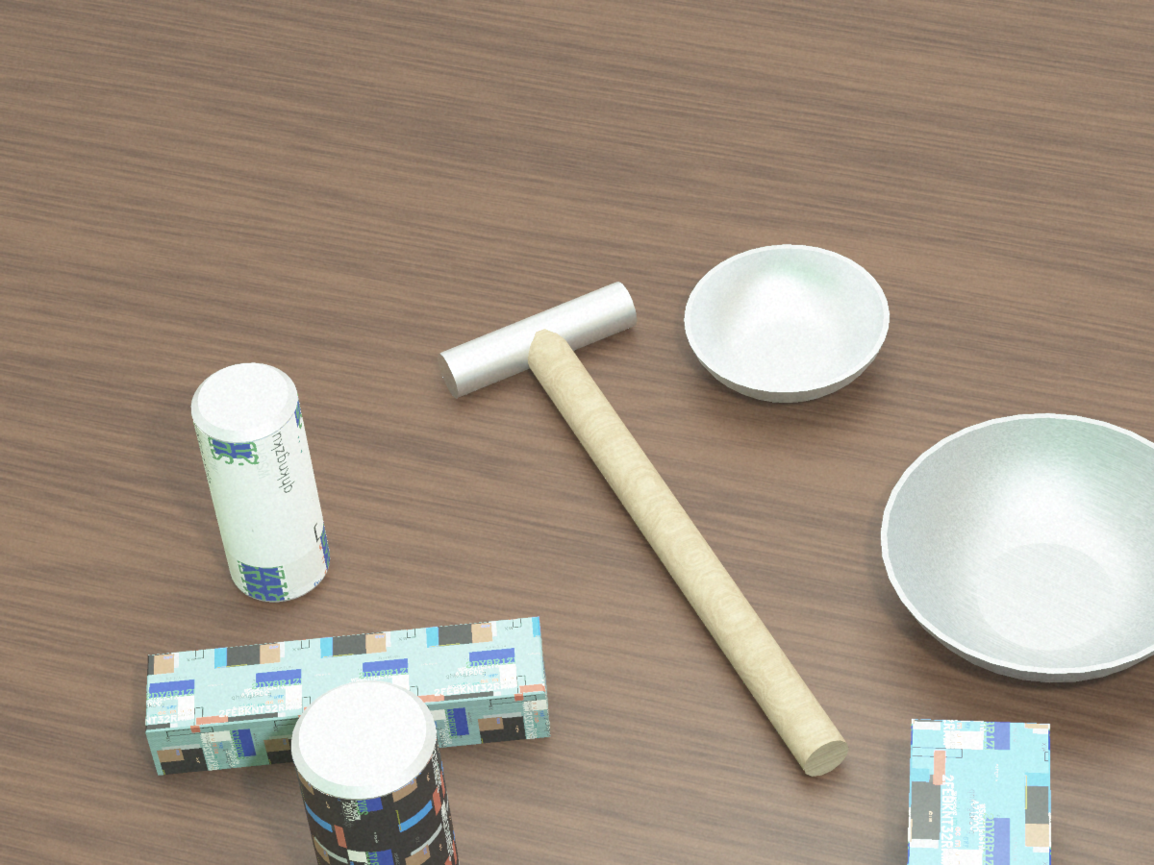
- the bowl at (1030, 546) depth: 1.57 meters.
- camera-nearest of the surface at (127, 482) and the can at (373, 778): The can at (373, 778).
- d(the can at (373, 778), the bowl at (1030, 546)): 0.40 meters.
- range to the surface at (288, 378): 1.51 meters.
